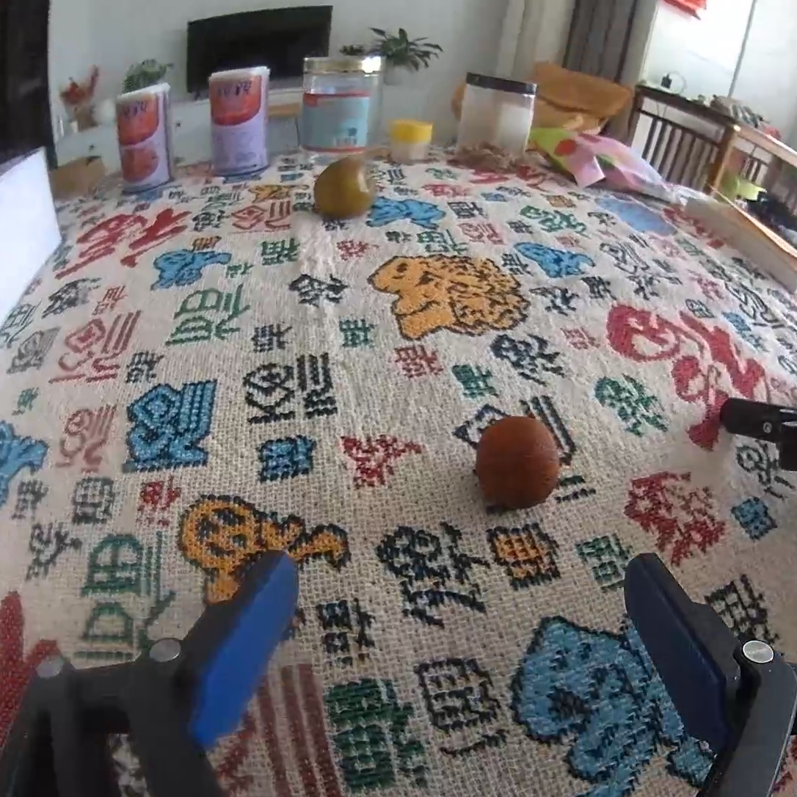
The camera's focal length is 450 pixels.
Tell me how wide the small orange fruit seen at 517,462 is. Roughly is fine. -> roughly 0.03 m
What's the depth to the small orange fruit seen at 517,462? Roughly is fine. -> Looks like 0.14 m.
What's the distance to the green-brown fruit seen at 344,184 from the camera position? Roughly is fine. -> 0.28 m.
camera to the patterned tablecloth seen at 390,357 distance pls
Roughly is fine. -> About 0.20 m from the camera.
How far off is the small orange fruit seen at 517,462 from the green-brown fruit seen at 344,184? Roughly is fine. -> approx 0.25 m
